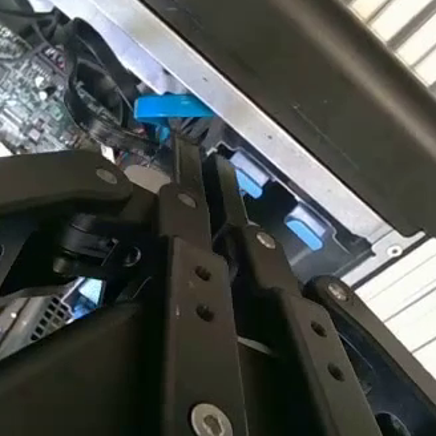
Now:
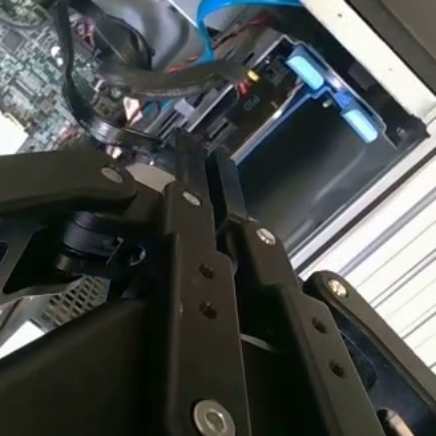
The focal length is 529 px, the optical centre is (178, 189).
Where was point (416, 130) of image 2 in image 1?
[364, 243]
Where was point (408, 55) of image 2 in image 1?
[348, 178]
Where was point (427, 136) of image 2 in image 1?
[372, 254]
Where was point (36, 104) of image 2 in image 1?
[25, 132]
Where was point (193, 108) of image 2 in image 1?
hidden
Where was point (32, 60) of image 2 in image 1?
[18, 90]
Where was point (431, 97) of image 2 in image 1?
[376, 219]
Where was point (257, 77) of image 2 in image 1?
hidden
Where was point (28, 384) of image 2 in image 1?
on the gripper
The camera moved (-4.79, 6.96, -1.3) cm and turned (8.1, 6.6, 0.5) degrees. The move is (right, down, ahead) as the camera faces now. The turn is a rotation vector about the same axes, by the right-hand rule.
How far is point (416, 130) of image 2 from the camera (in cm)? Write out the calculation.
In image 1: (364, 243)
Lens distortion: small
Without the rotation = (364, 243) rotated by (-8.1, -6.6, -0.5) degrees = (302, 316)
Disparity in y = 316 − 130 = 186 px
Pixels from centre = 316 − 189 = 127 px
Depth = (focal length × move down − pixels from centre × move ahead) ÷ disparity = (529 × 6.96 − 127 × (-1.3)) ÷ 186 = (3681.84 − (-165.1)) ÷ 186 = 3846.94 ÷ 186 = 20.7 cm
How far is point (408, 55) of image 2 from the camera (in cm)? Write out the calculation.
In image 1: (348, 178)
Lens distortion: small
Without the rotation = (348, 178) rotated by (-8.1, -6.6, -0.5) degrees = (284, 251)
Disparity in y = 251 − 55 = 196 px
Pixels from centre = 251 − 189 = 62 px
Depth = (focal length × move down − pixels from centre × move ahead) ÷ disparity = (529 × 6.96 − 62 × (-1.3)) ÷ 196 = (3681.84 − (-80.6)) ÷ 196 = 3762.44 ÷ 196 = 19.2 cm
